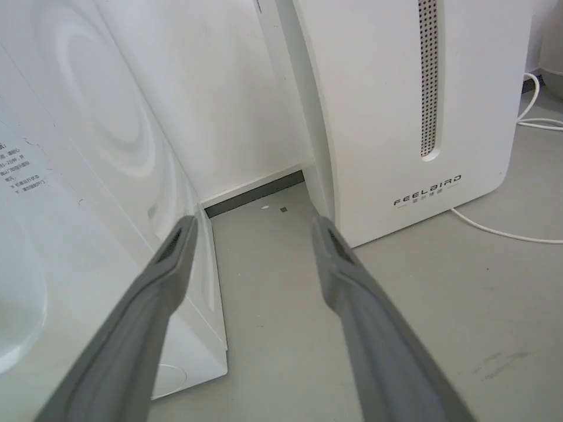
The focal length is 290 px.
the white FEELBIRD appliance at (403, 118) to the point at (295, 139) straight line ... 231 millimeters.
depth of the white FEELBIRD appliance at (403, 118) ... 477 millimeters.
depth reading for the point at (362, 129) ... 471 millimeters.
